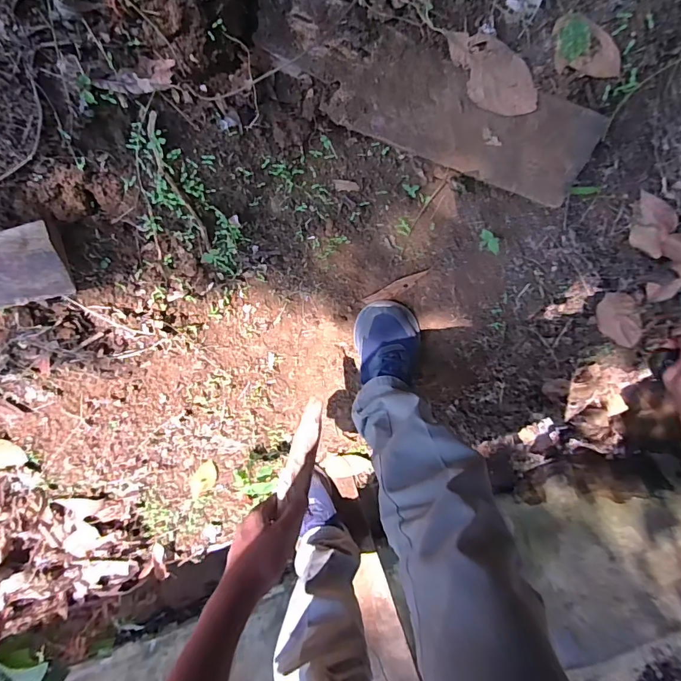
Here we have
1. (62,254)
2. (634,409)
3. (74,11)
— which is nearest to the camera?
(74,11)

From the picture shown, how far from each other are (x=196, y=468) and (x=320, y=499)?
28.2cm

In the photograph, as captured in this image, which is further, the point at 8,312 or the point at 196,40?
the point at 8,312

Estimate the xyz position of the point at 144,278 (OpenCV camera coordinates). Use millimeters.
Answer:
(-280, -92, 603)

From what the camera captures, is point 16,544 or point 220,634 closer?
point 220,634

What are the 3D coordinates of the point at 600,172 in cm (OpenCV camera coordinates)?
(40.5, -26.8, 68.1)

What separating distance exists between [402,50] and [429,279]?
0.372 metres

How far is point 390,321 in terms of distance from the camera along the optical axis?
0.750m

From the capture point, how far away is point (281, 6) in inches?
17.22

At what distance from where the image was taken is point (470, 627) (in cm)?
42.7

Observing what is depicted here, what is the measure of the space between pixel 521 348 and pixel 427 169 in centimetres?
47.5

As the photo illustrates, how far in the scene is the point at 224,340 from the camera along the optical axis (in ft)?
2.446

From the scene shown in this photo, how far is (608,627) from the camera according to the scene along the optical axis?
1.356m

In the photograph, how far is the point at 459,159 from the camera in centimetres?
54.9

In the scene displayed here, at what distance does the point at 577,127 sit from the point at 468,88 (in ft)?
0.496

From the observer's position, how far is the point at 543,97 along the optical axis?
514 millimetres

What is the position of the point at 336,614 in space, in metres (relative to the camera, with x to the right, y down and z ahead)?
(-0.012, 0.484, 0.865)

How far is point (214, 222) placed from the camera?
59.2 cm

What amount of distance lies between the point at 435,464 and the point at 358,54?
0.521 m

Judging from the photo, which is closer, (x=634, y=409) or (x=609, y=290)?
(x=609, y=290)

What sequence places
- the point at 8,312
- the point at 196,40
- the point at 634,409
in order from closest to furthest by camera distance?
the point at 196,40 → the point at 8,312 → the point at 634,409

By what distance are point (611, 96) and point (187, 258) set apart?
23.95 inches

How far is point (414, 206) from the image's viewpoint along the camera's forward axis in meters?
0.654
